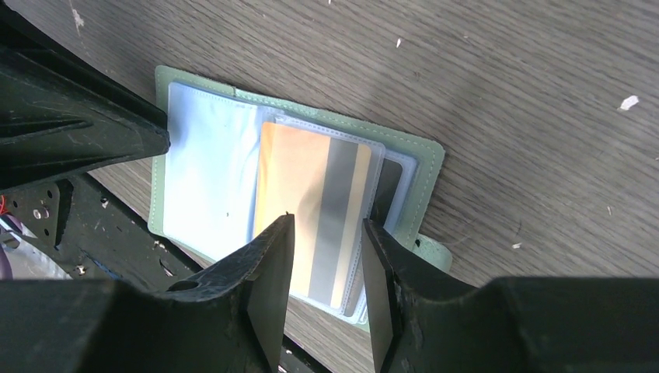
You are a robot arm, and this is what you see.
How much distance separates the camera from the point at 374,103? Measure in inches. I'd say 5.7 inches.
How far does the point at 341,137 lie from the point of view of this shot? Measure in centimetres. 14.7 centimetres.
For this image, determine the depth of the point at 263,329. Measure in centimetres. The depth is 8.6 centimetres.
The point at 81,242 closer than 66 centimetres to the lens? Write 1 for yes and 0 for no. 1
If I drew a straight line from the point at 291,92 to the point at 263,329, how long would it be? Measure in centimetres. Approximately 10.8 centimetres.
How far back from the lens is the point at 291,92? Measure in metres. Depth: 0.158 metres.
